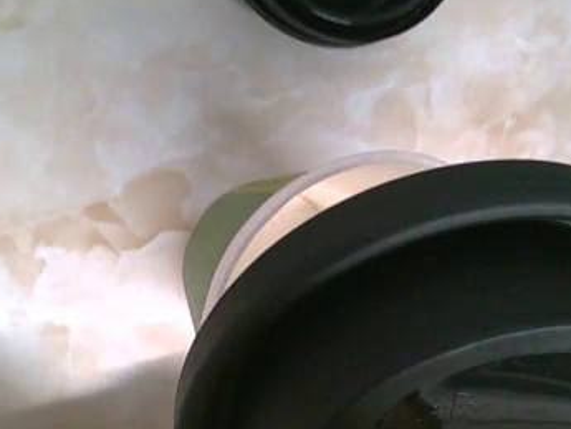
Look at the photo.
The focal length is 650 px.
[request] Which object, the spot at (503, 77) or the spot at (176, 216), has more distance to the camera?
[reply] Between the spot at (503, 77) and the spot at (176, 216), the object deeper in the scene is the spot at (503, 77).
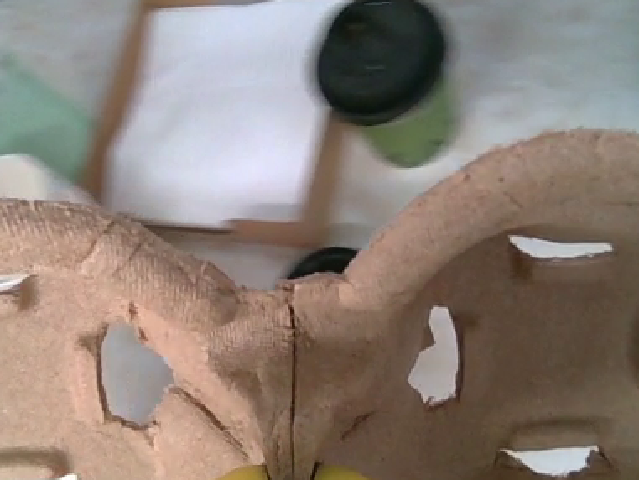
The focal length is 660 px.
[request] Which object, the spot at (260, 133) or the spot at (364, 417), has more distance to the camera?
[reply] Between the spot at (260, 133) and the spot at (364, 417), the object deeper in the scene is the spot at (260, 133).
